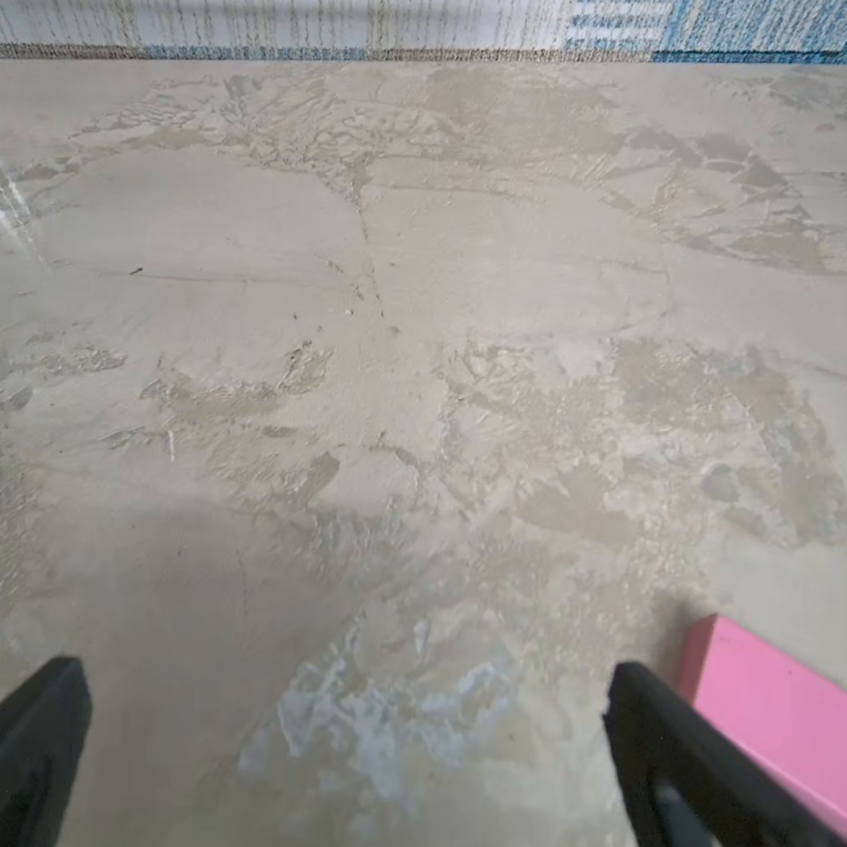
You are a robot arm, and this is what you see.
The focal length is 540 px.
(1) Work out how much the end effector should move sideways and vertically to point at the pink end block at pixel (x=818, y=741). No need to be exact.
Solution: right 110 millimeters, down 42 millimeters
